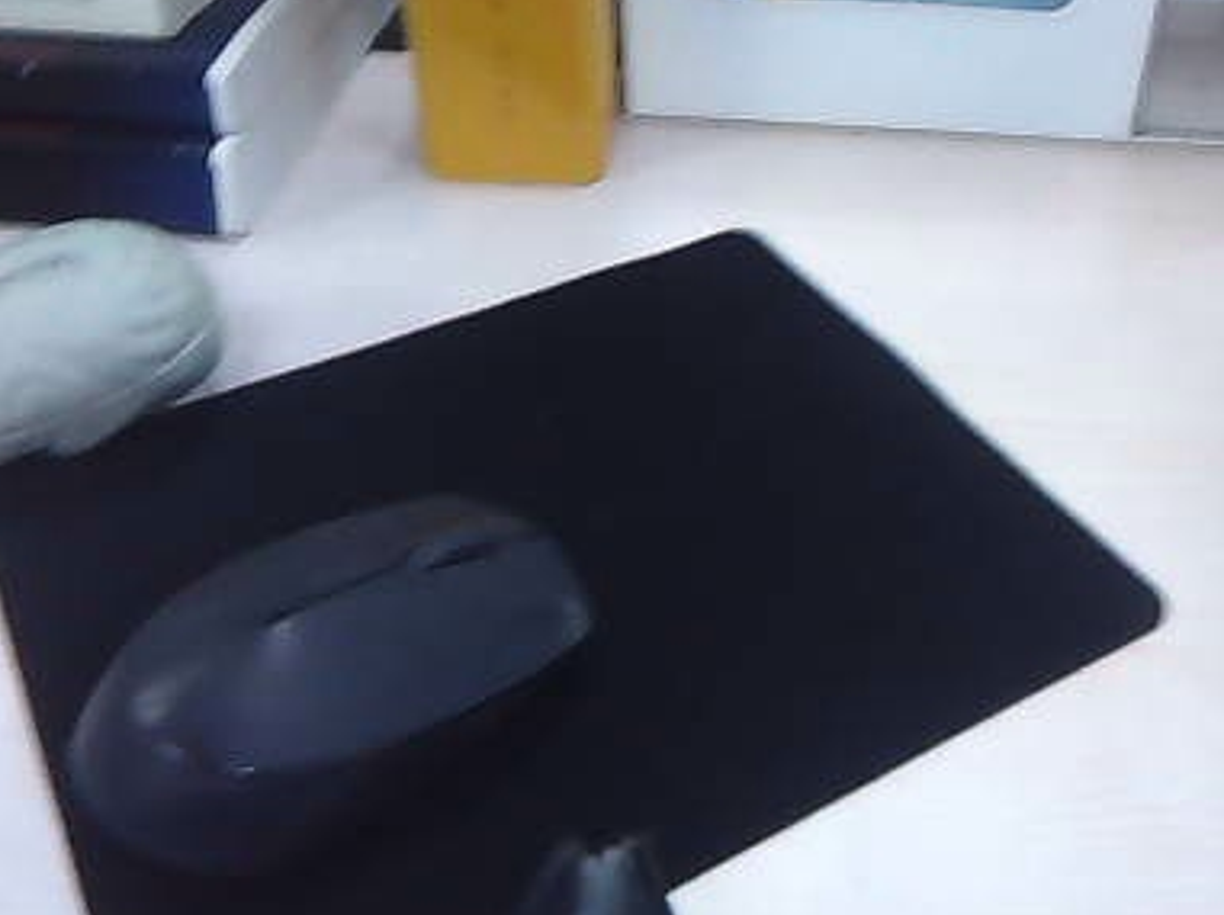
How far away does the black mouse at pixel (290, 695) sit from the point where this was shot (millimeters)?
Approx. 263 mm
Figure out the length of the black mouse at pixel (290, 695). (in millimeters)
Approx. 98 mm
